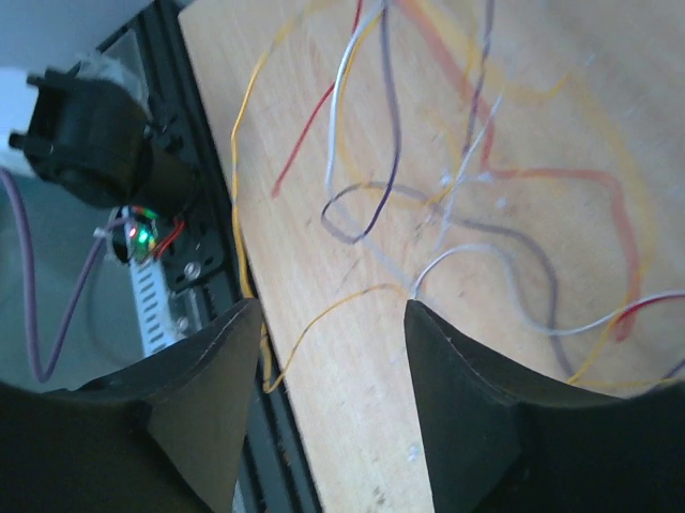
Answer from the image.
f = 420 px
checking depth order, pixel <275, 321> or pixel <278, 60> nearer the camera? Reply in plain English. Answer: The nearer one is pixel <275, 321>.
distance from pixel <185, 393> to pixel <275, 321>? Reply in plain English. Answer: Roughly 10.9 inches.
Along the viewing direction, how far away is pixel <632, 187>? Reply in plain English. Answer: Around 10.6 inches.
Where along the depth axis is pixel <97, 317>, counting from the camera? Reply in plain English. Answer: Looks like 17.3 inches.
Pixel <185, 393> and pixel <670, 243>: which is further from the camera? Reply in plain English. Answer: Pixel <670, 243>, I'd say.
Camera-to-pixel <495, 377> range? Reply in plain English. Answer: About 3.1 inches.
